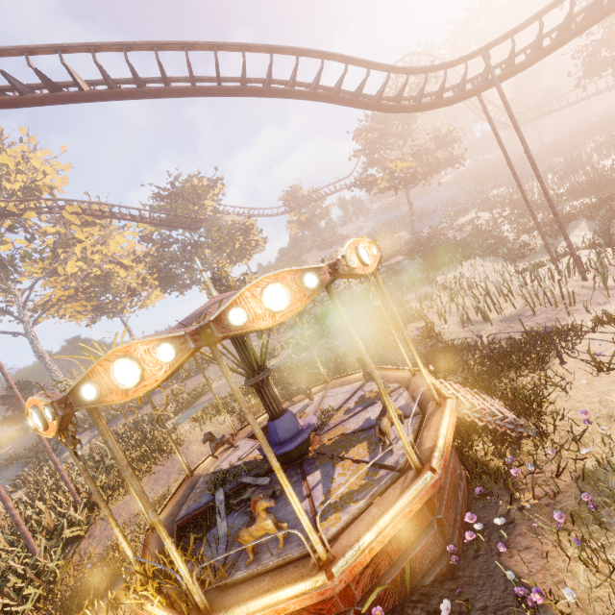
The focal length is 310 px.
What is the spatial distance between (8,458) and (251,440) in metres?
34.1

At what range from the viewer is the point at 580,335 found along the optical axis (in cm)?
848

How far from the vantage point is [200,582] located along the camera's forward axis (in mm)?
4867

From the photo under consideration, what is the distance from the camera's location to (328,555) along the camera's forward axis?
4.25 m

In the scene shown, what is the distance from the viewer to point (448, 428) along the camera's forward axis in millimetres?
5609

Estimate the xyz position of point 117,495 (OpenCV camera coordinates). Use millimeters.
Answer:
(-7040, 6969, 11406)

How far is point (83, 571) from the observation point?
8.65 meters

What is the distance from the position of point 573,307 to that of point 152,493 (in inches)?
640

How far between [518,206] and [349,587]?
32.5 metres

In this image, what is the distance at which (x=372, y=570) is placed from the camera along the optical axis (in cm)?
451

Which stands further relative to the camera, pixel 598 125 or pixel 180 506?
pixel 598 125

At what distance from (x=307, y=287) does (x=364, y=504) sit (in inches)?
142

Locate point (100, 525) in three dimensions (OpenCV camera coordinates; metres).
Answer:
(-7.10, 7.47, 10.55)

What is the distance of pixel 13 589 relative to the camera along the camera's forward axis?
8.94 m

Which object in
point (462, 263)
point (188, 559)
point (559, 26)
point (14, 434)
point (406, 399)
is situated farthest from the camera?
point (14, 434)

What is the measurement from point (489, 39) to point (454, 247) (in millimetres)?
86979

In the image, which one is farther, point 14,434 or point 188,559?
point 14,434

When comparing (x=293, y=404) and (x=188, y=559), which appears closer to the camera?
(x=188, y=559)

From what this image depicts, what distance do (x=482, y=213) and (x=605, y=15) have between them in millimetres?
23807

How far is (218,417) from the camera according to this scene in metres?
15.0

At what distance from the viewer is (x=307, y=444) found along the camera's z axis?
7.52m

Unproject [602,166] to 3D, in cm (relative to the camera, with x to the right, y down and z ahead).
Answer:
(2396, -1142, 2494)

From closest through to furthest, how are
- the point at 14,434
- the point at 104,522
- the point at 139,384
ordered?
the point at 139,384, the point at 104,522, the point at 14,434
